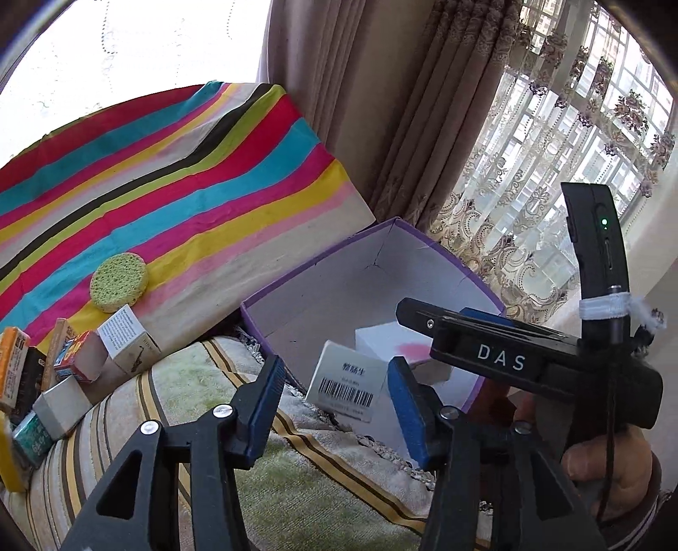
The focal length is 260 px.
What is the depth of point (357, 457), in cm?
11.9
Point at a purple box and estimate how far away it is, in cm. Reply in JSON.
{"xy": [322, 271], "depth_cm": 34.1}
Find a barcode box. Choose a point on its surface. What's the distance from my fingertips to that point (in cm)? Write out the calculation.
Where the fingertips would meet: at (334, 361), depth ≈ 13.1 cm
Barcode box: at (345, 388), depth ≈ 11.4 cm
Ahead = object depth − fingertip depth = 11.4 − 13.1 = -1.7 cm
Right of the fingertips ≈ 0.5 cm
Down from the fingertips ≈ 0.9 cm
Distance = √(ahead² + right² + down²) = √((-1.7)² + 0.5² + 0.9²) = 2.0 cm
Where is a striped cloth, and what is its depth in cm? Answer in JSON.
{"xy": [170, 191], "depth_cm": 33.9}
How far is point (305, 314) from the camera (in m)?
0.377
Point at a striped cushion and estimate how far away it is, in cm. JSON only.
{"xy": [297, 488], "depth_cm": 9.2}
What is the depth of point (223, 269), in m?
0.269
